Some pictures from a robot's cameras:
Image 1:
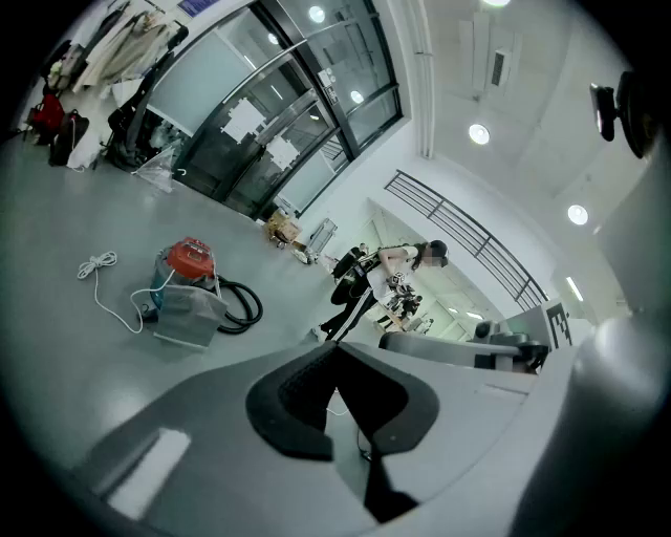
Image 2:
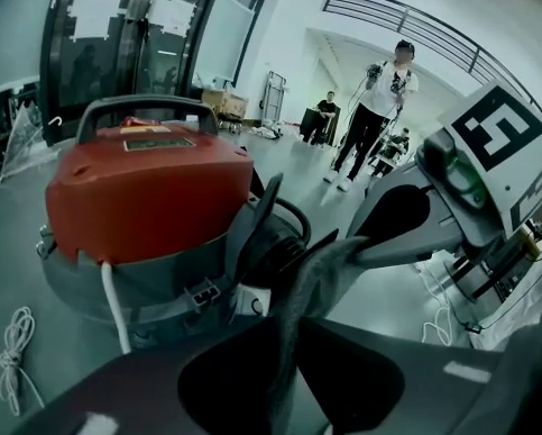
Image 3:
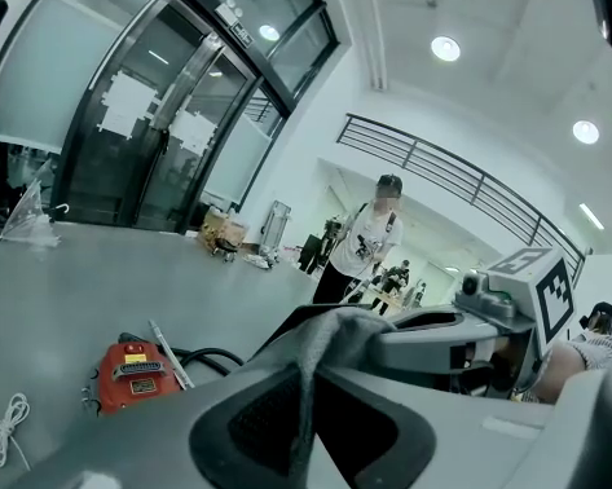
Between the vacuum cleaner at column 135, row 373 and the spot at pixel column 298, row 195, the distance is 4.24 metres.
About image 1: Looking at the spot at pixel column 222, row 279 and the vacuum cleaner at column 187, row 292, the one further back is the spot at pixel column 222, row 279.
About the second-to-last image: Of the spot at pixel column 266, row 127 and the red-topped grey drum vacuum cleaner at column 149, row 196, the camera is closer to the red-topped grey drum vacuum cleaner at column 149, row 196.
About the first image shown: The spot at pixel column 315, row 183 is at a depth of 3.31 metres.
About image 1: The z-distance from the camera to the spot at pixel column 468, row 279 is 3.14 metres.
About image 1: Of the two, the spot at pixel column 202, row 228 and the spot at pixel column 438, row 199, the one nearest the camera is the spot at pixel column 202, row 228.
